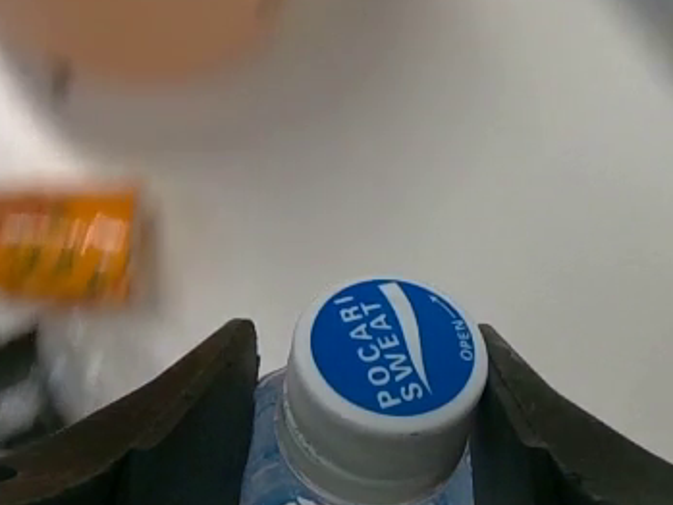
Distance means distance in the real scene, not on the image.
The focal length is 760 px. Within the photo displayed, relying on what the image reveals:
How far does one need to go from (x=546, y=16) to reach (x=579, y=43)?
29 mm

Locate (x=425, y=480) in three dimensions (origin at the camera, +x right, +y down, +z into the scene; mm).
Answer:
(14, 35, 117)

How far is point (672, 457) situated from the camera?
0.49m

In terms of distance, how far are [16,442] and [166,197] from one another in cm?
15.3

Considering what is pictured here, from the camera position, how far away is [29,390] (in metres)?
0.37

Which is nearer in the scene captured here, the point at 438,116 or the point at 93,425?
the point at 93,425

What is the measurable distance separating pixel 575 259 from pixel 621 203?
5.2cm

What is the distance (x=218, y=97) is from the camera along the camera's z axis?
453 mm

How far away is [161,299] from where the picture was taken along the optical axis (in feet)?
1.44

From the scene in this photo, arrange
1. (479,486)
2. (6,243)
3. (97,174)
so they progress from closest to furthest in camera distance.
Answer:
(479,486), (6,243), (97,174)

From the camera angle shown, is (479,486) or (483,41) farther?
(483,41)

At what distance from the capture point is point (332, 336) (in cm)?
11.7

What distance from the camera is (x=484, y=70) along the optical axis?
19.09 inches

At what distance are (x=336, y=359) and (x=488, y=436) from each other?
25 mm

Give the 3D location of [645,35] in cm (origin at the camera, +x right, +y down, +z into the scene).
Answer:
(21.5, -15.1, 50.9)

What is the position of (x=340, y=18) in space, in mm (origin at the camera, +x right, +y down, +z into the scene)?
(3, -146, 470)

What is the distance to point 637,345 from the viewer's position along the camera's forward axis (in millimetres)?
489

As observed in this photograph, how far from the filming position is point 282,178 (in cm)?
45.6

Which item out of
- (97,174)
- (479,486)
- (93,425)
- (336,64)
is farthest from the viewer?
(336,64)

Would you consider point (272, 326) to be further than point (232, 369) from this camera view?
Yes

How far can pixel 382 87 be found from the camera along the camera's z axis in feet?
1.55

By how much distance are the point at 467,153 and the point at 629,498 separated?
42.6 cm

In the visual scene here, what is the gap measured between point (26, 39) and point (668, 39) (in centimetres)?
41.0
